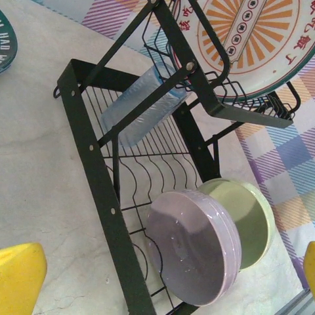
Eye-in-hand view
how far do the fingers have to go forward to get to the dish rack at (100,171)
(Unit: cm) 23.7 cm
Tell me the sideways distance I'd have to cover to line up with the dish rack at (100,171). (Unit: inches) 3.8 in to the left
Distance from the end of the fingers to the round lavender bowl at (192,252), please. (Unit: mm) 311 mm
